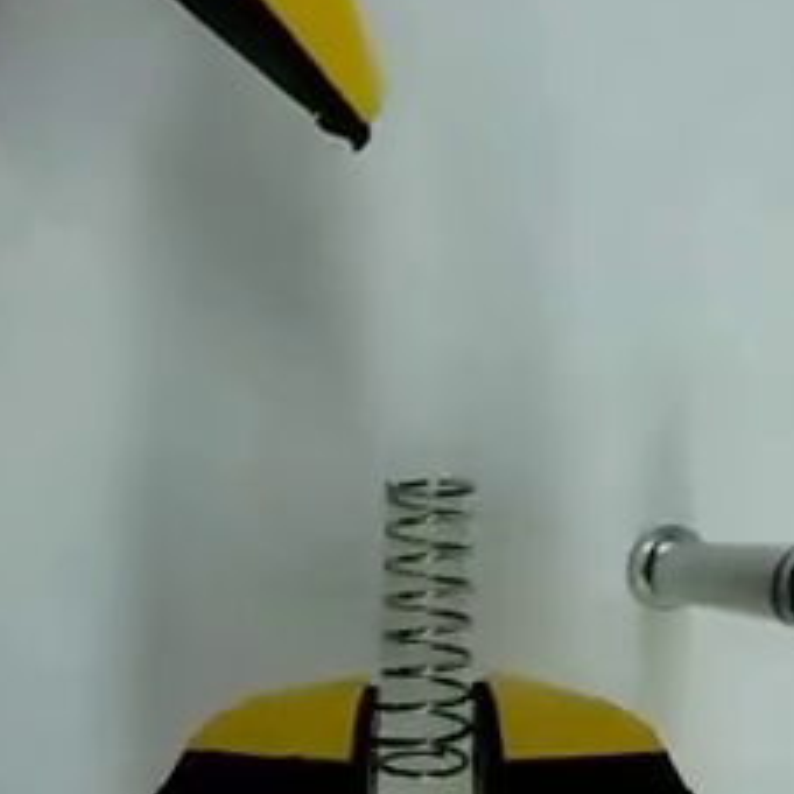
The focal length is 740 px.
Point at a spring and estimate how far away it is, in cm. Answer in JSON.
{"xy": [431, 557], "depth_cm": 13.6}
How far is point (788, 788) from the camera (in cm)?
12.6
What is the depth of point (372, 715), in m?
0.100
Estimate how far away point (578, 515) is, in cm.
13.9
